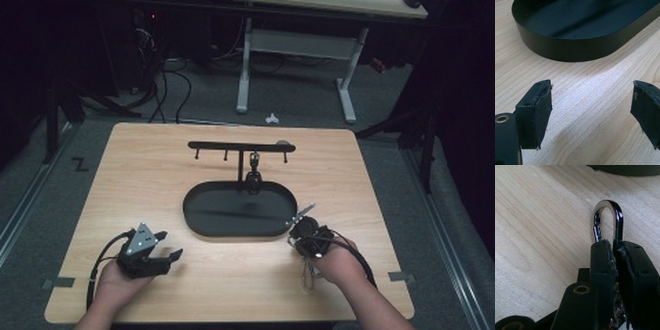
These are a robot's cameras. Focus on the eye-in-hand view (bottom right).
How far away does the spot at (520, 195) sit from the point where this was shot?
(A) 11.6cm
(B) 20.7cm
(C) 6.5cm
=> (A) 11.6cm
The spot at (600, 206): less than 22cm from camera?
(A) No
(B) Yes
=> (B) Yes
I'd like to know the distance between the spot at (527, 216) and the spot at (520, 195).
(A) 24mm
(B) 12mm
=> (B) 12mm
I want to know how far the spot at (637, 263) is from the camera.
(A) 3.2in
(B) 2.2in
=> (A) 3.2in
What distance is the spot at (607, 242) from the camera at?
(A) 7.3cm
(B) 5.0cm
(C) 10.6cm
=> (C) 10.6cm
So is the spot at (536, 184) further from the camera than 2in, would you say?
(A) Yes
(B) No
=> (A) Yes
